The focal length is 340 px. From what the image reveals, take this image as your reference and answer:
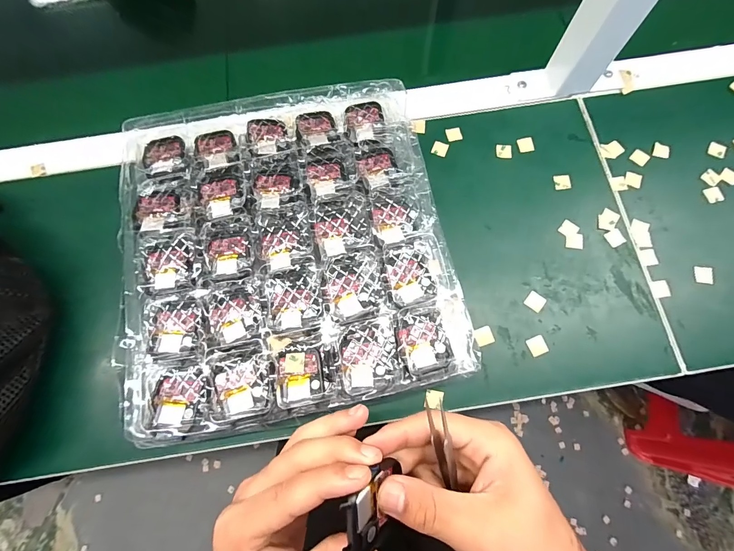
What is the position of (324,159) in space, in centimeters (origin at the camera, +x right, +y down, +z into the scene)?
(-3.9, -10.5, 31.0)

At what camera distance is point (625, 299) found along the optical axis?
1.041ft

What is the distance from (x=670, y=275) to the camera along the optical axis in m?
0.32

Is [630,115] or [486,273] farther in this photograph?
[630,115]

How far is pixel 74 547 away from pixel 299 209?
1174 mm

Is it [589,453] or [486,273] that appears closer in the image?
[486,273]

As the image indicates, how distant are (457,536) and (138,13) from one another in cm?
125.1

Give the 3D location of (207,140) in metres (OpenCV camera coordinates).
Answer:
(-0.153, -0.129, 0.327)

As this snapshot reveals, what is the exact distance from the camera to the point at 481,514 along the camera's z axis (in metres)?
0.18

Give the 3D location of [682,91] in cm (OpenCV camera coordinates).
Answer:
(34.7, -20.1, 37.5)

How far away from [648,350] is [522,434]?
2.464ft

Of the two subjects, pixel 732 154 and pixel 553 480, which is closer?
pixel 732 154

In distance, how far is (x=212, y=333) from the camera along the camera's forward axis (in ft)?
0.90

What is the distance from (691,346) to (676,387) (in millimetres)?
477

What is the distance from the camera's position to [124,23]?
87.8 centimetres

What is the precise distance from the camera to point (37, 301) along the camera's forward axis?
309 millimetres

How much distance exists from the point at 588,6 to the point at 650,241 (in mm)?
225

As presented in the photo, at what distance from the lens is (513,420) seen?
94.7cm

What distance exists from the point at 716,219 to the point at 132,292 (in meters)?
0.54

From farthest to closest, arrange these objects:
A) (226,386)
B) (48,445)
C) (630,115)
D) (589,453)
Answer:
(589,453) → (630,115) → (48,445) → (226,386)

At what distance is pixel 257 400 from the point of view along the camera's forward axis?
10.51 inches

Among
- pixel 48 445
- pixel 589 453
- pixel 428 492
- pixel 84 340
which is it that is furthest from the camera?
pixel 589 453

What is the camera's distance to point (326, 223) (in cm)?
28.9
